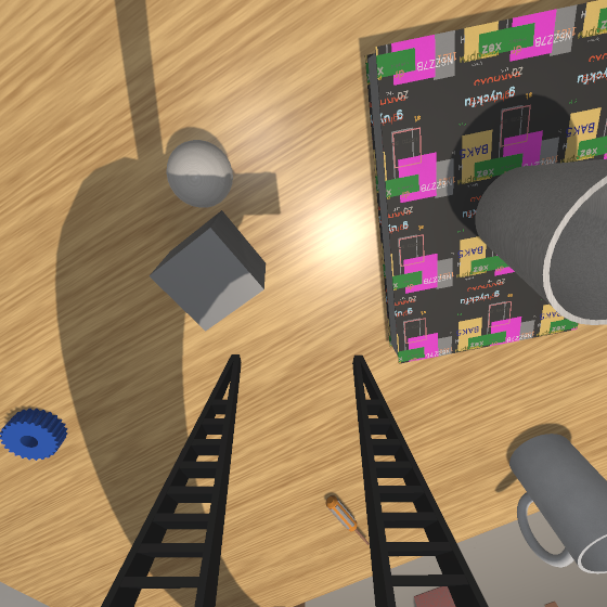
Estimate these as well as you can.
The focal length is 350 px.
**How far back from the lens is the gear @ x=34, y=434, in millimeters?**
307 mm

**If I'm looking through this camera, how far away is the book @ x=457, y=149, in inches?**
8.6 in

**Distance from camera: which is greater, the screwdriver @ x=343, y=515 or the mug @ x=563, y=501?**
the screwdriver

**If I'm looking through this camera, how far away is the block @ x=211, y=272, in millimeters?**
218 mm

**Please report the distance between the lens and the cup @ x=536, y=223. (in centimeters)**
17.1 cm

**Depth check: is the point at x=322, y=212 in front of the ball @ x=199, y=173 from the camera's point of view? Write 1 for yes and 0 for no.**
0

